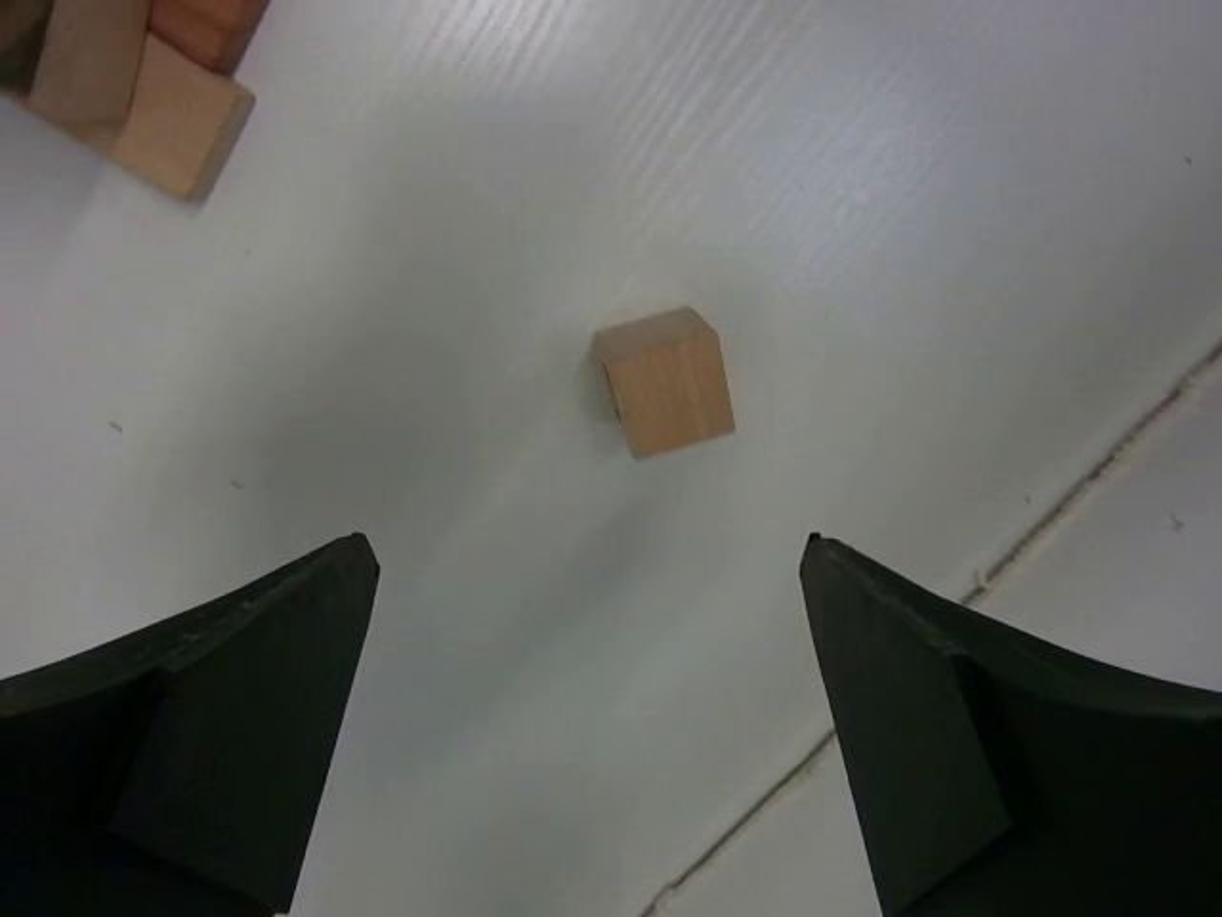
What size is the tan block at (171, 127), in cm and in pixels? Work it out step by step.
Actual size: about 2.9 cm
Endpoints: (144, 180), (202, 69)
Size in the image = sqrt((202 - 144)^2 + (180 - 69)^2) = 125 px
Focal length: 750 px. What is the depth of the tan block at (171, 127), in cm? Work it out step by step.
Distance = focal length * actual size / size in the image = 750 * 2.9 / 125 = 17.4 cm
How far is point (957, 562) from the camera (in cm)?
27.4
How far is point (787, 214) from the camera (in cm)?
21.2
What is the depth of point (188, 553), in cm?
22.8
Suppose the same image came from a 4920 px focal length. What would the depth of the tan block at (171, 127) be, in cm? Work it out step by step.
Distance = focal length * actual size / size in the image = 4920 * 2.9 / 125 = 114.1 cm
